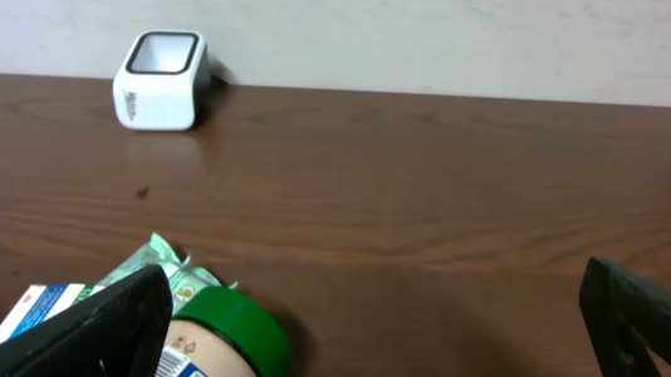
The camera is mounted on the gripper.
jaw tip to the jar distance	0.133 m.
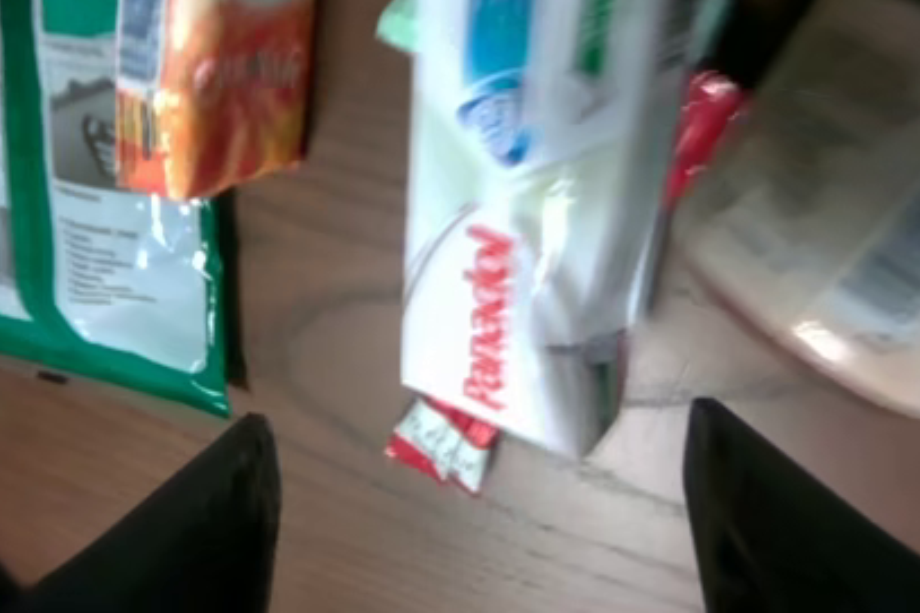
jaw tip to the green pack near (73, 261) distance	0.206 m.
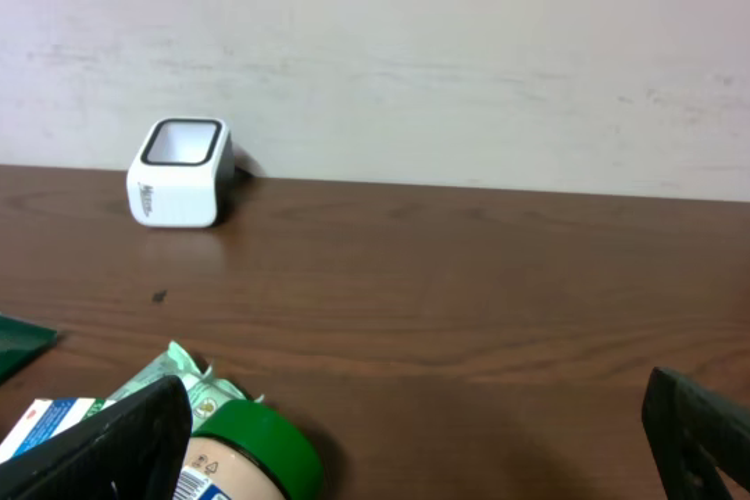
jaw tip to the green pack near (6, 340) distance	0.369 m.
